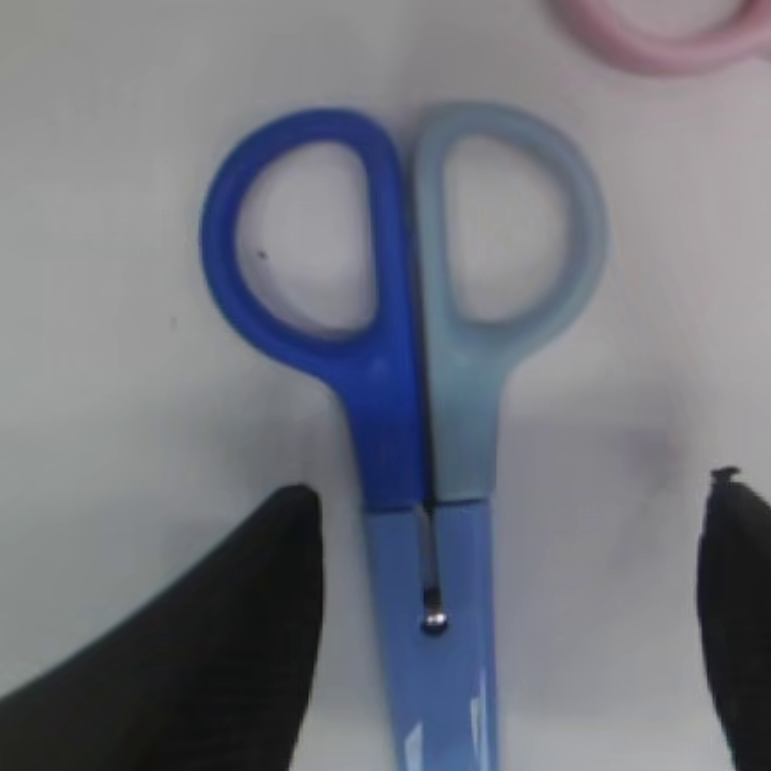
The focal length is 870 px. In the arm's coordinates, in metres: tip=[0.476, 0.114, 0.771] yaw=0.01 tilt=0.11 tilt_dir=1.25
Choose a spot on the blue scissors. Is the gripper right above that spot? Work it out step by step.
Blue scissors: pixel (417, 401)
Going straight down, the gripper lands at: (510, 513)
Gap right in the image ≈ -0.014 m
Gap up in the image ≈ 0.019 m
Image right, in the arm's axes = (cos(yaw), sin(yaw)) = (cos(0.01), sin(0.01)) = (1.000, 0.010)
Image up, in the arm's axes = (-sin(yaw), cos(yaw)) = (-0.010, 1.000)
Move = gap right * image right + gap up * image up = -0.014 * (1.000, 0.010) + 0.019 * (-0.010, 1.000) = (-0.014, 0.019) m
Goal = tip + move = (0.476, 0.114) + (-0.014, 0.019) = (0.462, 0.133) m
Length of the move = sqrt((-0.014)^2 + 0.019^2) = 0.024 m
Lined up (within 0.02 m)? 0.024 >= 0.02, so no
